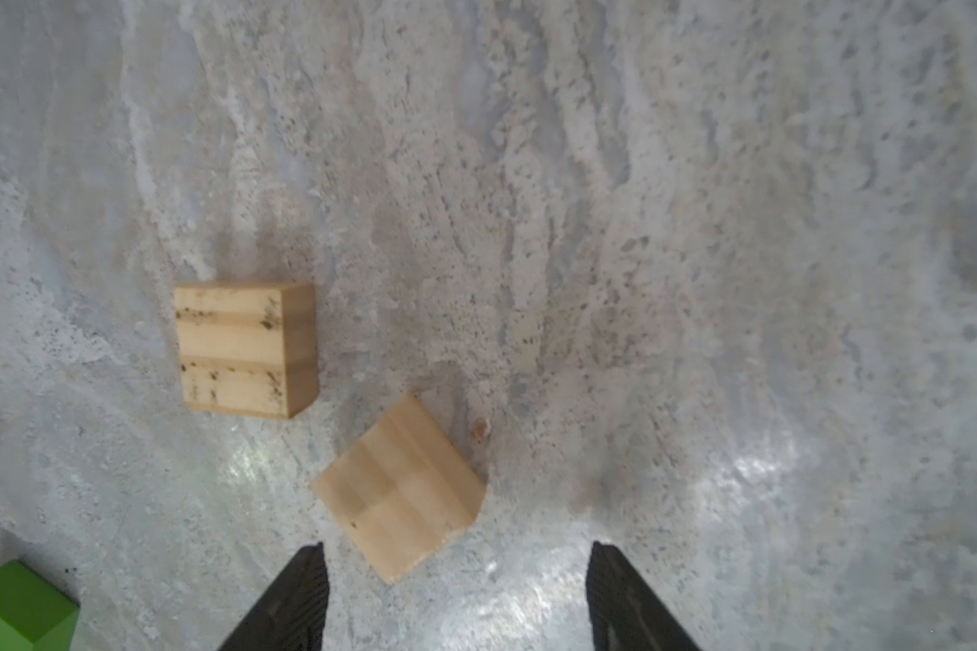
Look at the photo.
[request] The speckled tan block at (245, 348) doesn't move. Which direction in the frame, up or down, does the plain tan block at (400, 485) have to travel to reach it?
(A) up
(B) down
[reply] (A) up
[request] Horizontally in the photo, is the path from the plain tan block at (400, 485) to the speckled tan block at (245, 348) to the right or to the left?
(A) left
(B) right
[reply] (A) left
[request] Is the plain tan block at (400, 485) narrow enough to fit in the gripper, which opens to 6 cm?
(A) Yes
(B) No
[reply] (A) Yes
